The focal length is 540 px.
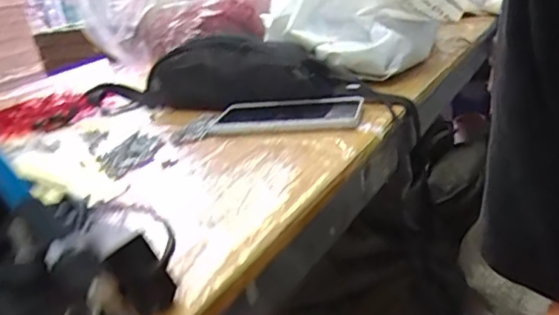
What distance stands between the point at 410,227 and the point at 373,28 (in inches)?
15.79

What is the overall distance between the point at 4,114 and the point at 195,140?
36.7 centimetres

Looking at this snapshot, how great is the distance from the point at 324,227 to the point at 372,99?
0.237 metres

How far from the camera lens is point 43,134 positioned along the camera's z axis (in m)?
0.720

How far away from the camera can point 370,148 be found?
1.782ft

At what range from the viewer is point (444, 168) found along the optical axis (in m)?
0.996

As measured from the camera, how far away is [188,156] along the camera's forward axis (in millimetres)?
571

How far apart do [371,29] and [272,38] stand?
0.473ft

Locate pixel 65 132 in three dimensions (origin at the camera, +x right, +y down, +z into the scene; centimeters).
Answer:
(-28.7, -3.3, 72.5)

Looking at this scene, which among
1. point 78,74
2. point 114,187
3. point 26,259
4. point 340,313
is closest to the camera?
point 26,259

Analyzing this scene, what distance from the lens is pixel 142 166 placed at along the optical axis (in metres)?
0.566

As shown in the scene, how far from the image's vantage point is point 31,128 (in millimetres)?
762

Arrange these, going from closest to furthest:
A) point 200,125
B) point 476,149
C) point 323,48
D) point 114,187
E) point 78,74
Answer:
point 114,187
point 200,125
point 323,48
point 476,149
point 78,74

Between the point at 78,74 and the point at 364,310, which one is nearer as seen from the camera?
the point at 364,310

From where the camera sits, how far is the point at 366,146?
54.0 cm

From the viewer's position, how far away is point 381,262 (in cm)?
96.1

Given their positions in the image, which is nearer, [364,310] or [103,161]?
[103,161]

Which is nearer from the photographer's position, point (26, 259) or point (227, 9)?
point (26, 259)

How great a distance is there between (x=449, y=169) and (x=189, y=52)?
52.8cm

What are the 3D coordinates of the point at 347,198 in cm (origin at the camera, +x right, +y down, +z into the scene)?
(6.3, 3.8, 50.0)

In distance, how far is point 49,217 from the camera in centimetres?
28.9

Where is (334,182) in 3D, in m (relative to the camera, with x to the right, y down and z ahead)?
(0.049, 0.022, 0.479)

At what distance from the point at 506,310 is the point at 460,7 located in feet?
1.357
